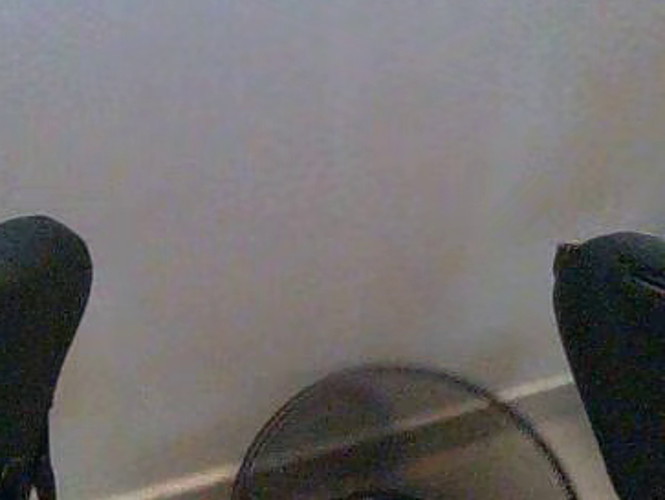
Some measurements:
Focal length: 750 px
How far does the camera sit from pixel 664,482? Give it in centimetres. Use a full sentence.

The depth of pixel 664,482 is 8.2 cm.

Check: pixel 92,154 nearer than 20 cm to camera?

No.

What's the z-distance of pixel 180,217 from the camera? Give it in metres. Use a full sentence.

The depth of pixel 180,217 is 0.453 m.

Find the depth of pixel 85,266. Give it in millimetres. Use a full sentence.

From the viewpoint of this photo, pixel 85,266 is 101 mm away.

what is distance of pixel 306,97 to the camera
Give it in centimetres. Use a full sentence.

Pixel 306,97 is at a depth of 41.1 cm.

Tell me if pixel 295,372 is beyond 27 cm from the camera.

Yes.

